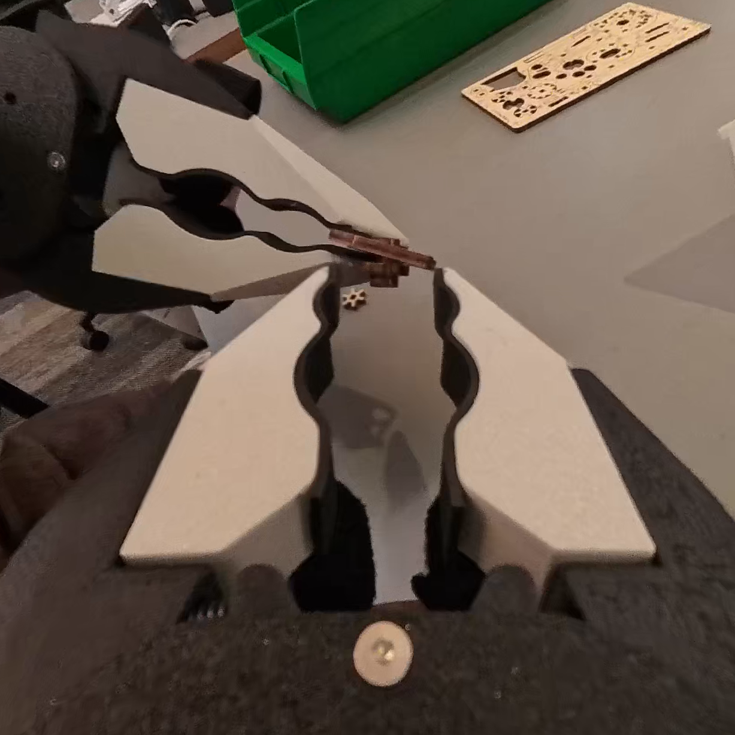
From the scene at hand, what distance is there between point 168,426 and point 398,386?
176 mm

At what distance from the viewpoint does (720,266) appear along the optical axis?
22.2cm

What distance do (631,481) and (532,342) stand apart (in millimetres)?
35

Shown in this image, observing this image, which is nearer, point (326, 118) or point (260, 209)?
point (260, 209)

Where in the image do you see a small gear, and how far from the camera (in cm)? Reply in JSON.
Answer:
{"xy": [386, 275], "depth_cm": 14.7}

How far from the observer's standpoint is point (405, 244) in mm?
161

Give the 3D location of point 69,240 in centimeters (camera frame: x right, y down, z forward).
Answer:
(-9.7, -4.3, 16.1)

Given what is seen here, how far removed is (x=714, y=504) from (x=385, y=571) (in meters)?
0.16

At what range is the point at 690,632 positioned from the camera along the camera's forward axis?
5.6 cm

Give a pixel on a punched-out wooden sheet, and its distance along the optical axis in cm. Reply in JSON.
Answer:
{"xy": [586, 63], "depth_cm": 34.7}

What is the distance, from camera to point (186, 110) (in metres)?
0.15

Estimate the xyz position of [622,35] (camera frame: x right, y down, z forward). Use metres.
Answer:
(0.206, -0.269, 0.352)

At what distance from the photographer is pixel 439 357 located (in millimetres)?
254

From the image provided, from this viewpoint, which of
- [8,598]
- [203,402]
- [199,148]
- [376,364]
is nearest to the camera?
[8,598]

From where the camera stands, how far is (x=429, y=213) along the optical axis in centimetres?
32.0

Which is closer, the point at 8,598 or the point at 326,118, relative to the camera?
the point at 8,598

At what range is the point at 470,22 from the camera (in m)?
0.41

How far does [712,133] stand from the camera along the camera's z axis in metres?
0.27

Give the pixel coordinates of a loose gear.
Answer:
(354, 298)

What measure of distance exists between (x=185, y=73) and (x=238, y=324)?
19.2 cm
